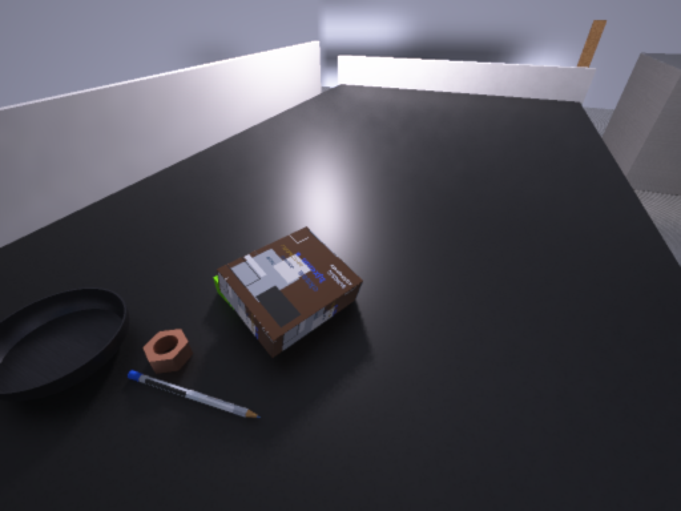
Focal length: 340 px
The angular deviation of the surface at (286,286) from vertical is 74 deg.
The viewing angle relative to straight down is 53 deg.
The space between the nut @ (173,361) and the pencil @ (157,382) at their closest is 0.006 m.
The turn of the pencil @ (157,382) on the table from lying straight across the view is 18 deg.
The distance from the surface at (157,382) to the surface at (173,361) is 0.023 m.
